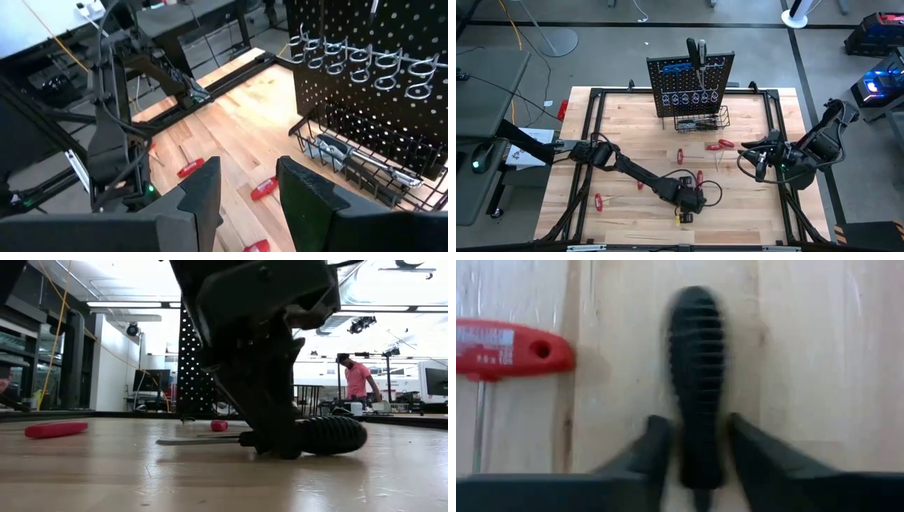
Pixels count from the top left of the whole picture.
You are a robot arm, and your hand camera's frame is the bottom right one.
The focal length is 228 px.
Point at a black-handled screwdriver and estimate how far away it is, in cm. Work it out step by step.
Position in the image: (697, 365)
Opposite edges: (694, 286), (700, 487)
Span in the image = √((700 - 694)² + (487 - 286)²) = 201 px
True span ≈ 8.0 cm
Depth = focal length · true span / span in the image = 228 · 8.0 / 201 = 9.1 cm
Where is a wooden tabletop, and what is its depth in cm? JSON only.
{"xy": [821, 365], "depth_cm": 10.2}
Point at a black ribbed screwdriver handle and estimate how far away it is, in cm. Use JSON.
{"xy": [698, 379], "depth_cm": 8.5}
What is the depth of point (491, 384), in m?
0.101
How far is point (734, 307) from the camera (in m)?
0.099
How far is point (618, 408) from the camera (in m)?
0.097
